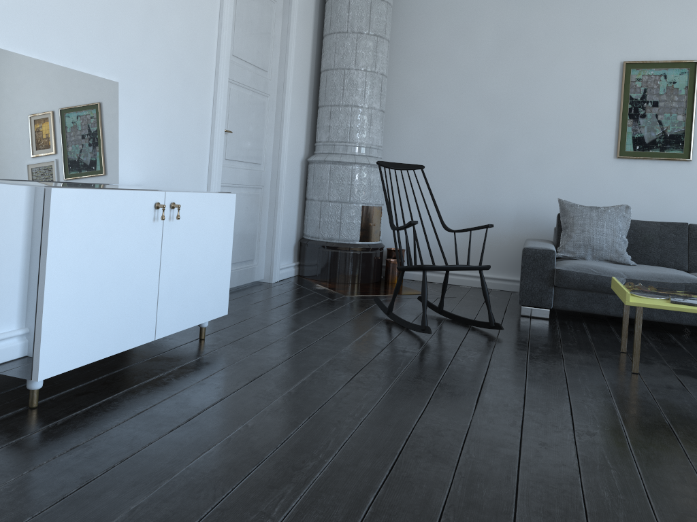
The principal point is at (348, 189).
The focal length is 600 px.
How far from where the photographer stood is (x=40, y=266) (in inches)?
74.3

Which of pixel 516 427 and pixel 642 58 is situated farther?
pixel 642 58

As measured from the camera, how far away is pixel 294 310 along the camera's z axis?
379 cm

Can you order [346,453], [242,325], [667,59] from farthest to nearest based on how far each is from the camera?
[667,59], [242,325], [346,453]

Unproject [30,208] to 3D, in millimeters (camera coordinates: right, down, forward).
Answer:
(-1011, 59, 1904)

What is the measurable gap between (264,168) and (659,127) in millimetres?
3256

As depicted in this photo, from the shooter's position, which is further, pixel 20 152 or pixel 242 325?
pixel 242 325

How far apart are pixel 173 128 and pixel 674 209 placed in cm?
398

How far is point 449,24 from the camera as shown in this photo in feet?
18.0

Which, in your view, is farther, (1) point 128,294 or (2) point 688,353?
(2) point 688,353

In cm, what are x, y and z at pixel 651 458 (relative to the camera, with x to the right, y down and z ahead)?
(97, 86, 192)

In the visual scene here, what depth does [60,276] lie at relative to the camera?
194 cm

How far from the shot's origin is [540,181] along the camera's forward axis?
522 centimetres

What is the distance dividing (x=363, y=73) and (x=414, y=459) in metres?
3.79

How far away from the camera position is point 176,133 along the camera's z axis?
3.46 m

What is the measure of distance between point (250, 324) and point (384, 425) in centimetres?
148

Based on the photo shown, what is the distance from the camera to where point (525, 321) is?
13.1ft

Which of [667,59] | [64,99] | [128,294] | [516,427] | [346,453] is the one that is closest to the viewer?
[346,453]

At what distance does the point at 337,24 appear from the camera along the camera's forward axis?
516cm

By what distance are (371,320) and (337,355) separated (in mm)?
844

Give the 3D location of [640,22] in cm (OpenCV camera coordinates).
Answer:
(244, -140, 500)

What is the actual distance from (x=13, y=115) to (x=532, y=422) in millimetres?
2288

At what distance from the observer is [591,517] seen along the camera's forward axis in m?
1.53
